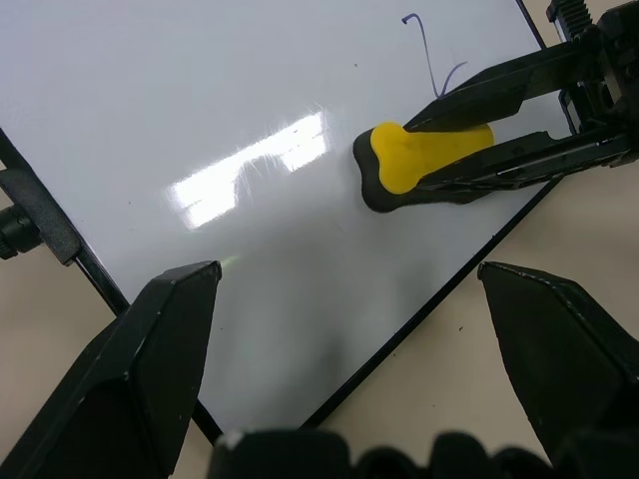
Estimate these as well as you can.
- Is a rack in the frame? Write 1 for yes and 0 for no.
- 0
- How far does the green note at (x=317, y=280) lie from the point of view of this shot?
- I don't see the green note anywhere in the frame.
